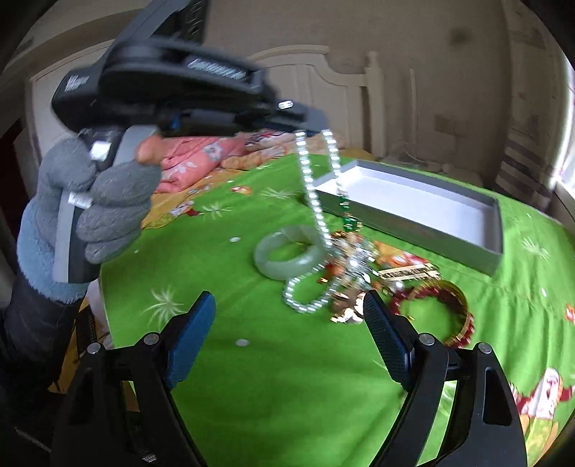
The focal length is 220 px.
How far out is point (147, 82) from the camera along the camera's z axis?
0.214ft

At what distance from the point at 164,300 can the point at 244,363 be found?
5.04 inches

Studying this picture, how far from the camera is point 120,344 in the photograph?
16.7 cm

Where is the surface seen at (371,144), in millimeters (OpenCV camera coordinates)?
(431, -487, 1035)

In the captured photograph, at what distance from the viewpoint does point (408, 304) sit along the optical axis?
170 millimetres

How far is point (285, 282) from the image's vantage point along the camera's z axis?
0.217 m

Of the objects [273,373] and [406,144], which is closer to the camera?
[273,373]

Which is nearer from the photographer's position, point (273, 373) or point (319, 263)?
point (273, 373)

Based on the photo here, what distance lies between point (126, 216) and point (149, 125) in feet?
0.176

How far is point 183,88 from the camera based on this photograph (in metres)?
0.076

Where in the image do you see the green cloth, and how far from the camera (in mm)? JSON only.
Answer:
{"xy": [288, 377], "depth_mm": 141}

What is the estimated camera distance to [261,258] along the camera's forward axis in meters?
0.241

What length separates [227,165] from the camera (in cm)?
116.9

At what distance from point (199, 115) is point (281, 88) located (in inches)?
53.45

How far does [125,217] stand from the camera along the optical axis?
0.328 feet

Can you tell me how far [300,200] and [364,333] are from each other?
0.248m

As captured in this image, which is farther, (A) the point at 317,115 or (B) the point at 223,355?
(B) the point at 223,355

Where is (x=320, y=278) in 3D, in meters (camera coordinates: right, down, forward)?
(0.030, 0.041, 0.218)

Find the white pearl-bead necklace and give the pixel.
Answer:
(312, 201)
